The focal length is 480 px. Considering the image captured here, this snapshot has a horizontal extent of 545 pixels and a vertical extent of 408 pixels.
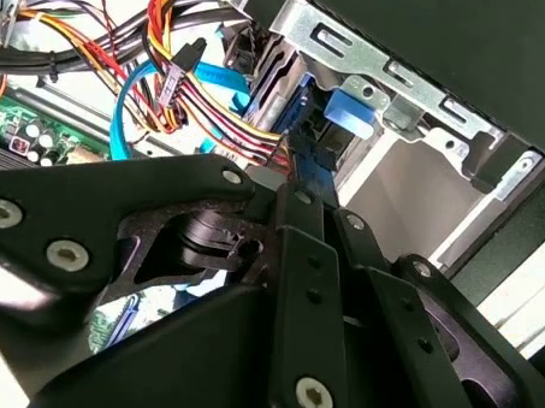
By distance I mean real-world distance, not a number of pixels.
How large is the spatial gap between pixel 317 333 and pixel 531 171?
0.122m

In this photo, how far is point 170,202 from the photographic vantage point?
0.095 meters

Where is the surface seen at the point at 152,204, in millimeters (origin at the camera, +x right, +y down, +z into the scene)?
(-23, 0, 91)

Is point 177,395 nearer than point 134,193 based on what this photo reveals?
Yes

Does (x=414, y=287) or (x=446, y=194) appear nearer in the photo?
(x=414, y=287)

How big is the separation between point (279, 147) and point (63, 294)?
10.7cm

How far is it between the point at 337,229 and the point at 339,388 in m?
0.064

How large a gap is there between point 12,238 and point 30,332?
1.4 centimetres

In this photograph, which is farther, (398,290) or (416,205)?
(416,205)

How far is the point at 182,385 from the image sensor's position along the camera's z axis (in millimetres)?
65

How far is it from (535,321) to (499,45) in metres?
0.378

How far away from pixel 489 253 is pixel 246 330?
0.403 feet

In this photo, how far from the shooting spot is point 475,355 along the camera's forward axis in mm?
102

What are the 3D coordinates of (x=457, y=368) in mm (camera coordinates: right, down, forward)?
(42, 37, 107)

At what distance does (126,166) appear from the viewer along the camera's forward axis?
0.312ft

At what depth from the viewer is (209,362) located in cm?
7.1

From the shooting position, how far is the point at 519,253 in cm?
17.0

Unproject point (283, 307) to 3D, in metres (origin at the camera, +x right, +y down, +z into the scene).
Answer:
(0.002, 0.017, 0.077)

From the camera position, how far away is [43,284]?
6.4 centimetres

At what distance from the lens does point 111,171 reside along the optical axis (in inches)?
3.59

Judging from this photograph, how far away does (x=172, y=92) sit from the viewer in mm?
157

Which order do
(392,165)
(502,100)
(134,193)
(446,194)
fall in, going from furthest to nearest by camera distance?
(392,165) > (446,194) > (502,100) > (134,193)

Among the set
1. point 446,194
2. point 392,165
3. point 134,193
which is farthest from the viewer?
point 392,165
